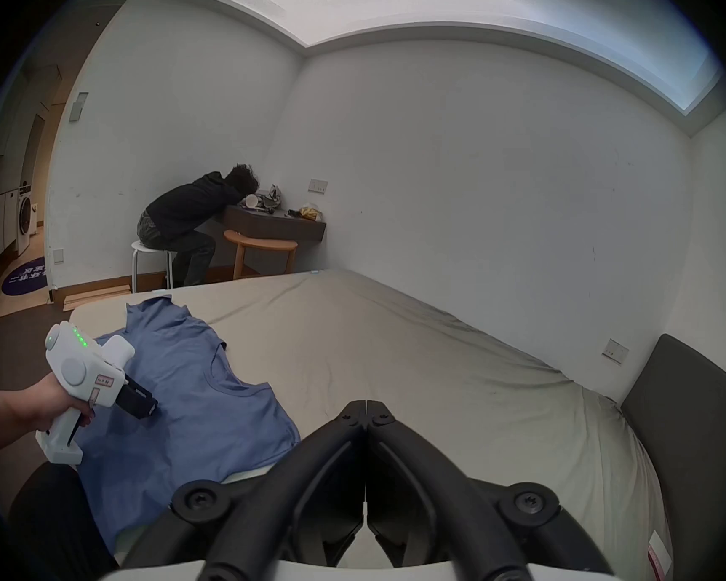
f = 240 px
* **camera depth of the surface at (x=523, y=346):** 108.1 centimetres.
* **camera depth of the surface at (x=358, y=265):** 156.6 centimetres.
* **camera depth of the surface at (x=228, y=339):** 56.7 centimetres.
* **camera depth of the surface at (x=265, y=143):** 185.1 centimetres.
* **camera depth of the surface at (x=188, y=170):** 142.8 centimetres.
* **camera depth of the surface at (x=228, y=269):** 208.3 centimetres.
